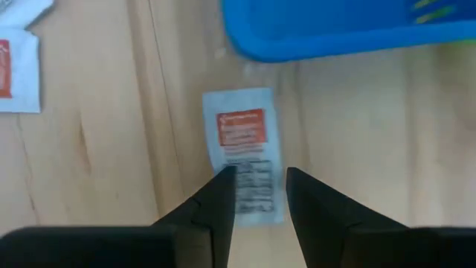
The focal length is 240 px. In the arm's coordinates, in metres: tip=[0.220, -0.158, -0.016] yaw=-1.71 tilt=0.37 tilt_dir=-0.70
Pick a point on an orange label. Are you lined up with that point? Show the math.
Orange label: pixel (242, 130)
Where the gripper would land: (259, 175)
Gap right in the picture: about -0.009 m
Gap up in the picture: about 0.020 m
Picture right, in the arm's axes = (cos(yaw), sin(yaw)) = (cos(-1.71), sin(-1.71)) = (-0.139, -0.990)
Picture up, in the arm's axes = (-sin(yaw), cos(yaw)) = (0.990, -0.139)
Move = gap right * picture right + gap up * picture up = -0.009 * (-0.139, -0.990) + 0.020 * (0.990, -0.139) = (0.021, 0.006) m
New position = tip + move = (0.220, -0.158) + (0.021, 0.006) = (0.241, -0.152) m
Distance to move = sqrt(0.021^2 + 0.006^2) = 0.022 m
Lined up (within 0.02 m)? 0.022 >= 0.02, so no
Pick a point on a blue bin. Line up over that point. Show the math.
Blue bin: pixel (280, 30)
Where the gripper would land: (259, 175)
Gap right in the picture: about 0.007 m
Gap up in the picture: about 0.065 m
Picture right, in the arm's axes = (cos(yaw), sin(yaw)) = (cos(-1.71), sin(-1.71)) = (-0.139, -0.990)
Picture up, in the arm's axes = (-sin(yaw), cos(yaw)) = (0.990, -0.139)
Move = gap right * picture right + gap up * picture up = 0.007 * (-0.139, -0.990) + 0.065 * (0.990, -0.139) = (0.063, -0.016) m
New position = tip + move = (0.220, -0.158) + (0.063, -0.016) = (0.283, -0.174) m
Distance to move = sqrt(0.063^2 + (-0.016)^2) = 0.065 m
Lined up to begin with (within 0.02 m)? 0.065 >= 0.02, so no
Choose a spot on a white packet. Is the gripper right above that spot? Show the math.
White packet: pixel (239, 110)
Where the gripper would land: (259, 175)
Gap right in the picture: about -0.010 m
Gap up in the picture: about 0.029 m
Picture right, in the arm's axes = (cos(yaw), sin(yaw)) = (cos(-1.71), sin(-1.71)) = (-0.139, -0.990)
Picture up, in the arm's axes = (-sin(yaw), cos(yaw)) = (0.990, -0.139)
Move = gap right * picture right + gap up * picture up = -0.010 * (-0.139, -0.990) + 0.029 * (0.990, -0.139) = (0.030, 0.006) m
New position = tip + move = (0.220, -0.158) + (0.030, 0.006) = (0.250, -0.152) m
Distance to move = sqrt(0.030^2 + 0.006^2) = 0.031 m
Lined up (within 0.02 m)? 0.031 >= 0.02, so no
